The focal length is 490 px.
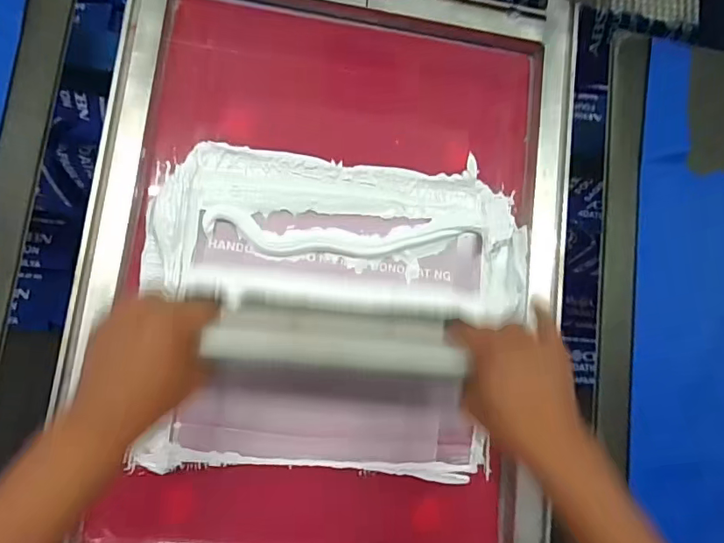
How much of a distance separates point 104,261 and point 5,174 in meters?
0.136

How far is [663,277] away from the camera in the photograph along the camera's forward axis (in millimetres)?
624

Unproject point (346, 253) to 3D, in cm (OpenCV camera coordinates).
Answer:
(-1.7, -1.9, 51.6)

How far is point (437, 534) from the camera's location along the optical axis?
1.713ft

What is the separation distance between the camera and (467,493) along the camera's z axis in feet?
1.706

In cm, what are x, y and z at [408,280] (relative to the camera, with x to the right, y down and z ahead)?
(4.8, 0.9, 52.3)

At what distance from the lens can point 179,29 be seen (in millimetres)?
511

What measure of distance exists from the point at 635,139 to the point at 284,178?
39.9cm

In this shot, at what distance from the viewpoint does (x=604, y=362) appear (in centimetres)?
54.8

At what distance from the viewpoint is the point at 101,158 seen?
0.465m

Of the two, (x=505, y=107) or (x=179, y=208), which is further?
(x=505, y=107)

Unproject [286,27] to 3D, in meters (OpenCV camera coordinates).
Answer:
(-0.082, -0.263, 0.531)

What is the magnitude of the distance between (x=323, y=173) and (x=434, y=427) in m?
0.288

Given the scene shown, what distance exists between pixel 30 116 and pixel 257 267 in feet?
0.892

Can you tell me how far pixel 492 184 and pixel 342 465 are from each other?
0.337m

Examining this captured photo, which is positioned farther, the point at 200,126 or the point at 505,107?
the point at 505,107

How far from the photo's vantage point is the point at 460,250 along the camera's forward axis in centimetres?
53.3

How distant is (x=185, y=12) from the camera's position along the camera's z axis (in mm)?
515

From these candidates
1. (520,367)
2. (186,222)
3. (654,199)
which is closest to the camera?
(520,367)

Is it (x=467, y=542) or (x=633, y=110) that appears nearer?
(x=467, y=542)

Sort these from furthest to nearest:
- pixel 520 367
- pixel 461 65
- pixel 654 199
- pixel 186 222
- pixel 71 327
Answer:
pixel 654 199 > pixel 461 65 > pixel 186 222 > pixel 71 327 > pixel 520 367

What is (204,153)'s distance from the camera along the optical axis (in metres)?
0.500

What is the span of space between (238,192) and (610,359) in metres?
0.436
